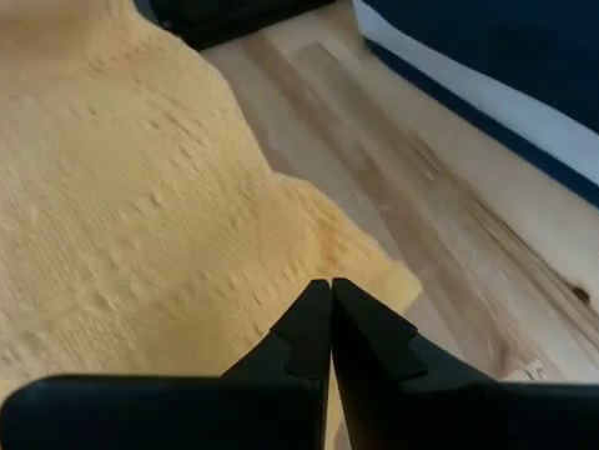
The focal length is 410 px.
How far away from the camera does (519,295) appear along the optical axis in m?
0.193

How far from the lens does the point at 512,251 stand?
20.6cm

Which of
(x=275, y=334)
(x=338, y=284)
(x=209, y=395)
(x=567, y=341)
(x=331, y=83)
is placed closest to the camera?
(x=209, y=395)

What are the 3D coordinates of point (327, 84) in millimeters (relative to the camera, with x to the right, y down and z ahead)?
(20, -100, 291)

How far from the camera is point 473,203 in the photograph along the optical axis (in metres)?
0.224

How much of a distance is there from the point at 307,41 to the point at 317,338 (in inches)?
11.86

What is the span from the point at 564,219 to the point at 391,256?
9.2cm

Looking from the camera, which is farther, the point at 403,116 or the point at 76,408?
the point at 403,116

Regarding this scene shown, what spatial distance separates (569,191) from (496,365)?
11.0 centimetres

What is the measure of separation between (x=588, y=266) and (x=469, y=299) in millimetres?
60

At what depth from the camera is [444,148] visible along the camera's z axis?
248 millimetres

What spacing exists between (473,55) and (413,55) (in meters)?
0.046

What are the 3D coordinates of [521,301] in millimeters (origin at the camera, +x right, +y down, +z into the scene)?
(103, 36, 191)

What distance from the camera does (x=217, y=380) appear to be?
3.5 centimetres

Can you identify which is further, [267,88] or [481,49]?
[267,88]

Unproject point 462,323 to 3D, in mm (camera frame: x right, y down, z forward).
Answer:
(75, 45, 188)

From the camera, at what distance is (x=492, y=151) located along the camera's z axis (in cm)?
24.3

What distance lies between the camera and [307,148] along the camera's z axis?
0.846 feet

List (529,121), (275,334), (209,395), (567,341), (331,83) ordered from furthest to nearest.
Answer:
1. (331,83)
2. (529,121)
3. (567,341)
4. (275,334)
5. (209,395)

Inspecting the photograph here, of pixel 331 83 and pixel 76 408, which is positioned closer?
pixel 76 408

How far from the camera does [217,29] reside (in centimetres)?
31.4

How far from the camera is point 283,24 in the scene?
339mm

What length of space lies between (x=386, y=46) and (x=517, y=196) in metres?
0.136
